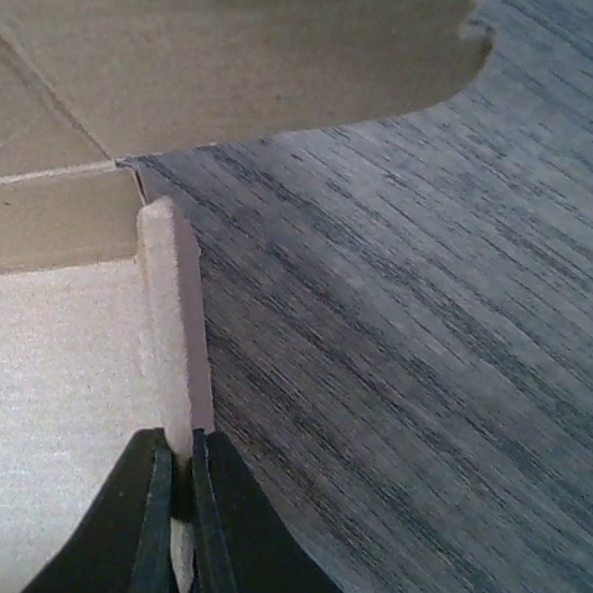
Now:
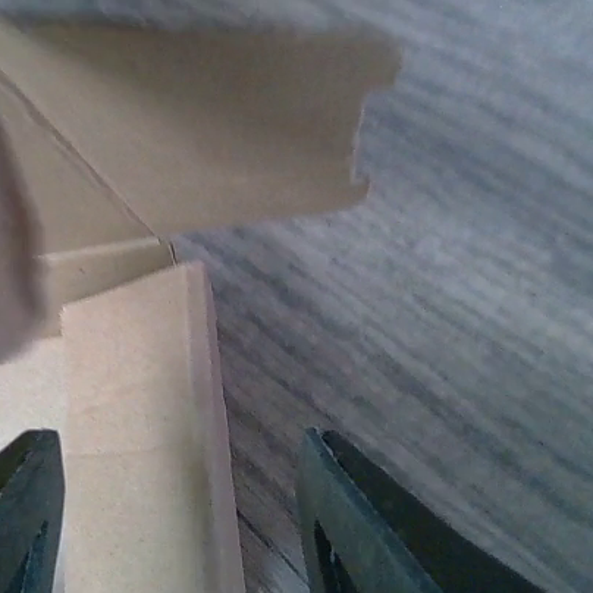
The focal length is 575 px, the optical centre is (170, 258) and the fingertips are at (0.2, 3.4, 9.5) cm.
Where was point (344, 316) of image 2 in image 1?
[399, 252]
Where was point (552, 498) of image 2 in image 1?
out of view
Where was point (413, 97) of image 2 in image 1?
out of view
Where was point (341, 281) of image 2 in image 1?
[398, 204]
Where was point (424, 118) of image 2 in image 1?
out of view
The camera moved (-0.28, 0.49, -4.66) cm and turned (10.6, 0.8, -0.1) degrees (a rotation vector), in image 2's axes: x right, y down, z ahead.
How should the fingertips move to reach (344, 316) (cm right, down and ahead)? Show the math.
Same point in image 1: (399, 252)
Lens distortion: small
Corrected for the turn = (399, 252) rotated by (-10.6, -0.8, 0.1) degrees = (393, 360)
Parallax in x = 393 - 344 = 49 px
Pixels from centre = 393 - 170 = 223 px
Depth = (focal length * move right - pixels from centre * move ahead) / parallax = (575 * (-0.28) - 223 * (-4.66)) / 49 = (-161 - (-1039.18)) / 49 = 878.18 / 49 = 17.9 cm
Right of the camera = (x - centre x) * depth / focal length = (344 - 170) * 17.9 / 575 = 5.4 cm
Down from the camera = (y - centre y) * depth / focal length = (316 - 258) * 17.9 / 575 = 1.8 cm
From the fingertips = (right, down, depth) - fingertips = (5.4, 1.8, 17.9) - (0.2, 3.4, 9.5) = (5.2, -1.6, 8.4) cm
Between the fingers? no
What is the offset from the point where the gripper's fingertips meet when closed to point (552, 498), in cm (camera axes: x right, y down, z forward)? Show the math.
Same point in image 1: out of view, so can't triangulate
Depth by eye ~ 14.6 cm
Right of the camera ~ 9.9 cm
Down from the camera ~ 6.2 cm
From the fingertips = (right, down, depth) - fingertips = (9.9, 6.2, 14.6) - (0.2, 3.4, 9.5) = (9.7, 2.8, 5.1) cm
Between the fingers? no
